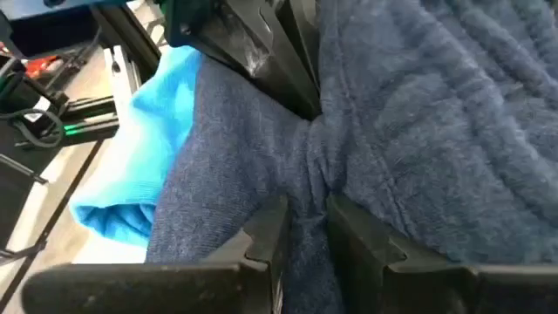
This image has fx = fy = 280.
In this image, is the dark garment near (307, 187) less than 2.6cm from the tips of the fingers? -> Yes
